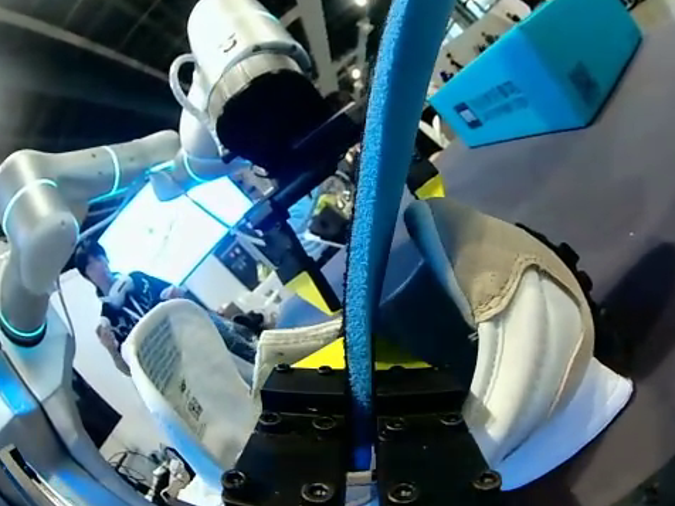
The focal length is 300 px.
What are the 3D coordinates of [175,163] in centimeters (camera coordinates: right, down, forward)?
(-34.9, -18.0, 54.7)

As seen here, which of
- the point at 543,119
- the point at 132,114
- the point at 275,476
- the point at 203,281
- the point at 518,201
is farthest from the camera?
the point at 132,114

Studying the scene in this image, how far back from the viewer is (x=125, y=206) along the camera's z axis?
1.639 meters

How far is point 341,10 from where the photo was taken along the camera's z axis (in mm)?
5593

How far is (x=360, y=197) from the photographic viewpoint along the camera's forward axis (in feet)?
0.236

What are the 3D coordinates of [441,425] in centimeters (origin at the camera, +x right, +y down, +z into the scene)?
(2.6, 4.6, 6.6)

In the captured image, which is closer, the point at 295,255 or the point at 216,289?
the point at 295,255

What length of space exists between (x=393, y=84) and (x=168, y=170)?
0.649 meters

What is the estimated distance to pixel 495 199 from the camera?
32.2cm

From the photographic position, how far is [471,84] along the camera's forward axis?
0.375 m

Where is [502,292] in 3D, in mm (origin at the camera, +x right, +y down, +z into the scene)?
(50, 13, 80)

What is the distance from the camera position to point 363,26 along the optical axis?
6.124 metres

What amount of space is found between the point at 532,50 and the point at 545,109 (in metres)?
0.090

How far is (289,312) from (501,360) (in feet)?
2.318

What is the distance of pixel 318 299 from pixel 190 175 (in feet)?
1.538

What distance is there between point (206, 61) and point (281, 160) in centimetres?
14.2

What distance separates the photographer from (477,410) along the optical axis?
7.2cm

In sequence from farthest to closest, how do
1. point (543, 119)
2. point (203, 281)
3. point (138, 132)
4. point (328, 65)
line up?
point (328, 65) → point (138, 132) → point (203, 281) → point (543, 119)

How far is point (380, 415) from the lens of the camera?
75 millimetres

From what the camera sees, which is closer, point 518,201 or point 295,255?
point 295,255

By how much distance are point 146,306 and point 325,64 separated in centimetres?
735.7

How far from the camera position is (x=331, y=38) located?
20.532ft

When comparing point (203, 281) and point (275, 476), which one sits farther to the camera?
point (203, 281)
